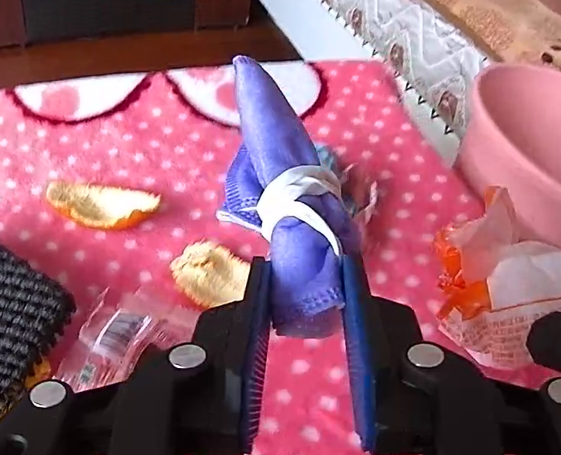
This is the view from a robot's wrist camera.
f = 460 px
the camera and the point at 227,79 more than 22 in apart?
no
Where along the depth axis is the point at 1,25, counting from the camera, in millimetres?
1105 mm
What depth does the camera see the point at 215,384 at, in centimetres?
8.3 cm
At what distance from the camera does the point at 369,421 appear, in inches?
2.9 in
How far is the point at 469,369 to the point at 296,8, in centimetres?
118.9 cm
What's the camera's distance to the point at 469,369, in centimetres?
7.9 cm
